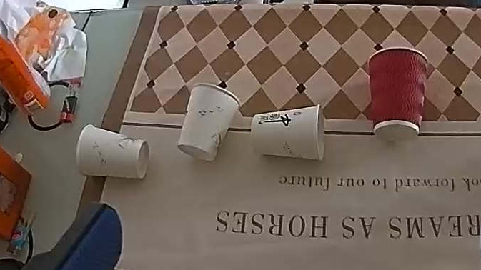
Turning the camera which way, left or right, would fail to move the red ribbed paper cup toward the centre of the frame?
left

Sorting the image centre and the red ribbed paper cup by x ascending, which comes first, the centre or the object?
the centre

